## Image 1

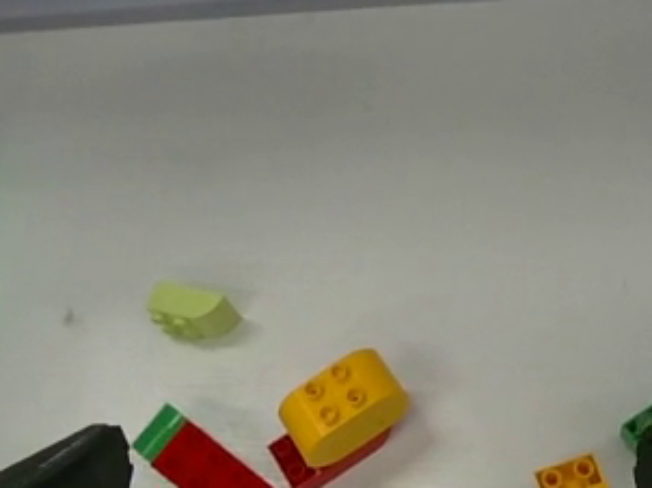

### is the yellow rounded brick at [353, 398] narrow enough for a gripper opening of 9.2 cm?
yes

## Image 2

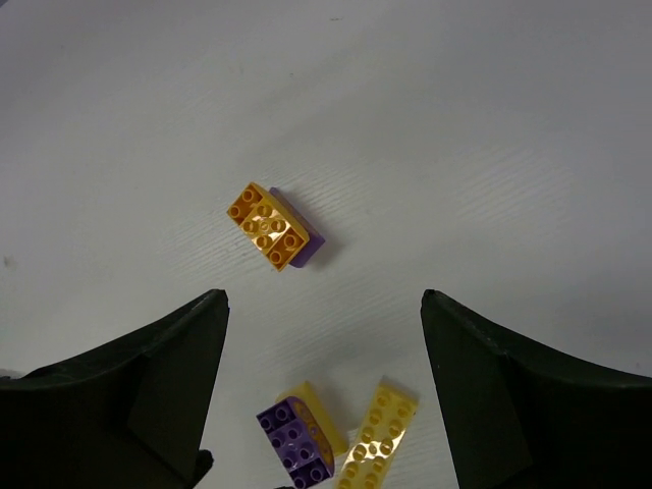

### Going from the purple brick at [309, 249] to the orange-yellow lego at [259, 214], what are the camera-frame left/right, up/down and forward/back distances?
left by 3.5 cm; up by 2.6 cm; back by 1.9 cm

